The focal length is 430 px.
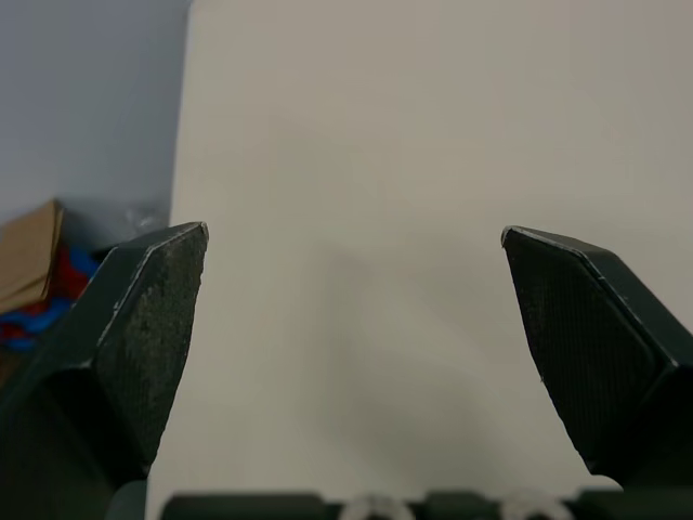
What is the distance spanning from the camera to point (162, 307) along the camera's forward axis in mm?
71

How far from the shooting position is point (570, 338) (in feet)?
0.238

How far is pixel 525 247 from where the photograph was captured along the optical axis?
9.1 centimetres

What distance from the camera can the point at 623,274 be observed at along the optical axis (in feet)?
0.220

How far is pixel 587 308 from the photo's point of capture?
0.068 m

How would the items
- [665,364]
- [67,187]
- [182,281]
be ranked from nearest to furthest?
1. [665,364]
2. [182,281]
3. [67,187]

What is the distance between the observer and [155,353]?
2.68 inches

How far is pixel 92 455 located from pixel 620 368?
78 mm

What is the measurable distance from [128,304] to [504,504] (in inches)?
2.25

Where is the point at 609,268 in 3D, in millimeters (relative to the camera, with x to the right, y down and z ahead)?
(43, 1, 69)

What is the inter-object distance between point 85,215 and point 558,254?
0.961 metres

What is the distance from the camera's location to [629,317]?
0.199ft

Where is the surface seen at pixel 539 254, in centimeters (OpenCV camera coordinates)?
(3.9, -0.1, 8.4)

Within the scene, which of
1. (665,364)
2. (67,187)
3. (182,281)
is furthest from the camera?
(67,187)

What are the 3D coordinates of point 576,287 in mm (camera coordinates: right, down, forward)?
(39, 4, 71)

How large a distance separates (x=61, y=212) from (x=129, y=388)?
95.9 cm

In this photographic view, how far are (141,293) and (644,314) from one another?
2.92 inches

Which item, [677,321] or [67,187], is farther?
[67,187]

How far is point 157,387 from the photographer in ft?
0.226

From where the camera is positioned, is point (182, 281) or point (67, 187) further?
point (67, 187)

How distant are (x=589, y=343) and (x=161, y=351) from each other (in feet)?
0.229

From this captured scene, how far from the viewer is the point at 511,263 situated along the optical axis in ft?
0.322
